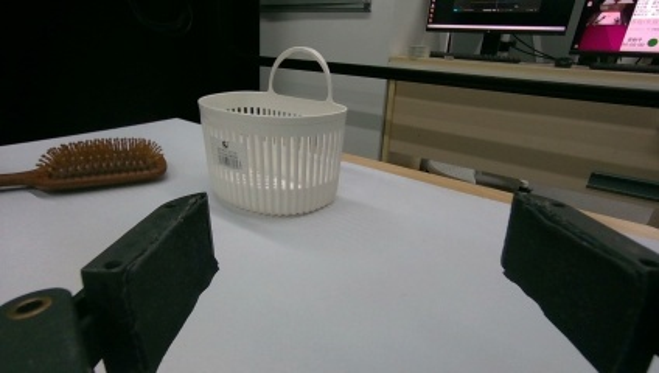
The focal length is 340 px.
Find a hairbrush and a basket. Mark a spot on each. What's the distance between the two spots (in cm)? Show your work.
Hairbrush: pixel (97, 165), depth ≈ 37.8 cm
Basket: pixel (272, 153), depth ≈ 30.6 cm
Difference in the image plane ≈ 21.1 cm
Depth difference = 37.8 − 30.6 = 7.2 cm
Total distance = √(difference in the image plane² + depth difference²) = √(21.1² + 7.2²) = 22.3 cm
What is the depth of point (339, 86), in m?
1.585
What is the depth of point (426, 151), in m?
1.494
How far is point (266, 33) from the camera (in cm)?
169.3
